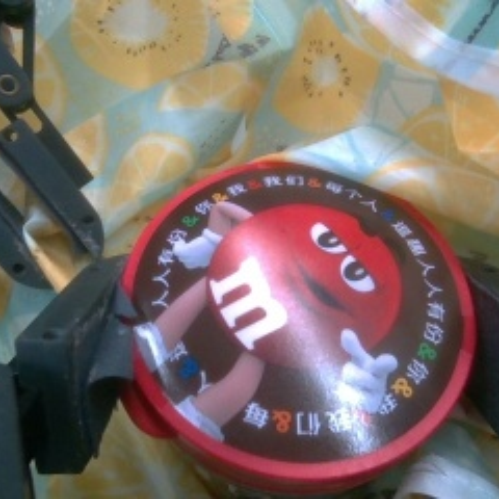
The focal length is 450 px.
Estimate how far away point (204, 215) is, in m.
0.09
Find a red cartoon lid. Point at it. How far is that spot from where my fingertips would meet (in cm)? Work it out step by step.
Where the fingertips would meet: at (280, 276), depth: about 11.2 cm
Red cartoon lid: at (296, 281), depth: about 8.1 cm
Ahead = object depth - fingertip depth = 8.1 - 11.2 = -3.1 cm
Right of the fingertips: about 0.0 cm
Down from the fingertips: about -0.1 cm
Straight-line distance = sqrt(ahead^2 + right^2 + down^2) = sqrt((-3.1)^2 + 0.0^2 + (-0.1)^2) = 3.1 cm
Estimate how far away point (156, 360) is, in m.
0.07
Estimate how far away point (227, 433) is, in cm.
6.9
